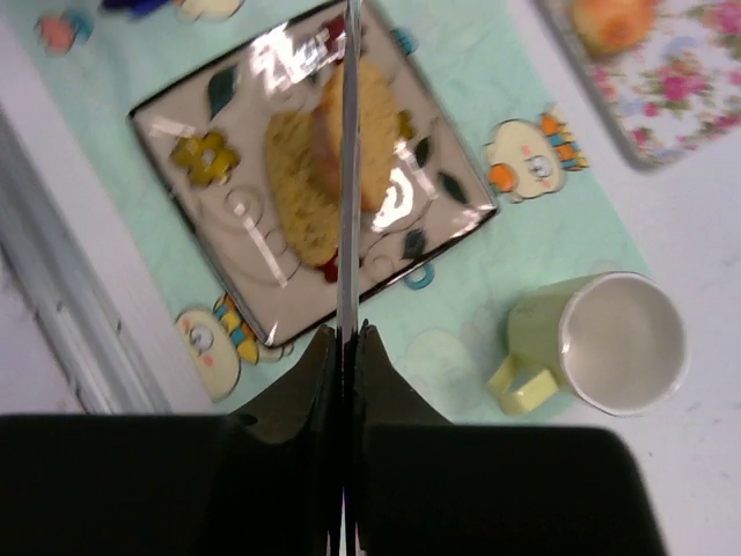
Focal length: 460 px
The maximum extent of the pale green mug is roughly 11.2 cm.
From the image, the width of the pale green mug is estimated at 7.6 cm.
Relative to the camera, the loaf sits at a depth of 32.5 cm.
